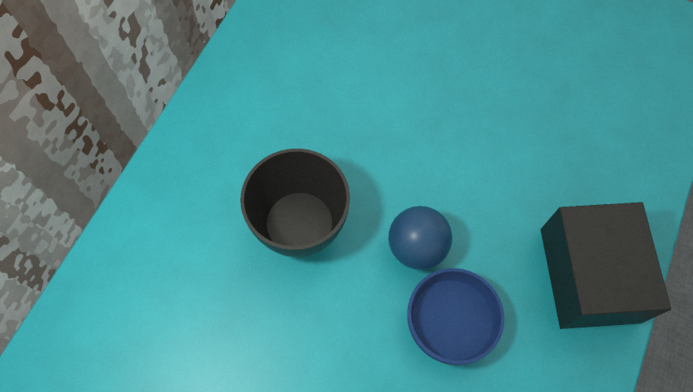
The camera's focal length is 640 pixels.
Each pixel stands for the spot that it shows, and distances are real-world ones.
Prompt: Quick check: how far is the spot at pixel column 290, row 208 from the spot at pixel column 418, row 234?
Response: around 12.9 cm

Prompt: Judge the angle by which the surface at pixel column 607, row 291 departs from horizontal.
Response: around 0°

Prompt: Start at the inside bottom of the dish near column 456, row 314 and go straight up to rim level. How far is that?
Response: around 1.9 cm

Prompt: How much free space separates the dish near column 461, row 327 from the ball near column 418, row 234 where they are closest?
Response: around 0.4 cm

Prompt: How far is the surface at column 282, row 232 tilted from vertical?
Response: around 90°

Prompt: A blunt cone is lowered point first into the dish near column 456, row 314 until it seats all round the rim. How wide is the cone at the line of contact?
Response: around 7.7 cm

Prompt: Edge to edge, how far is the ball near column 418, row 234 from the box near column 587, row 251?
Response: around 9.0 cm

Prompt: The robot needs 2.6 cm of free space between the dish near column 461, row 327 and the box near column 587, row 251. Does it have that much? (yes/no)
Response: yes

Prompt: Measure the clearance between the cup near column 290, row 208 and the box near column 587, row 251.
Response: around 18.1 cm

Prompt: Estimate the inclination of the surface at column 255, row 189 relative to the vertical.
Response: around 9°

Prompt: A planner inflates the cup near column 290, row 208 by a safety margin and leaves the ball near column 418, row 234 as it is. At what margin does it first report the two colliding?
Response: around 4.1 cm

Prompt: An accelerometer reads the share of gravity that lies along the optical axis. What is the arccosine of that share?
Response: around 23°

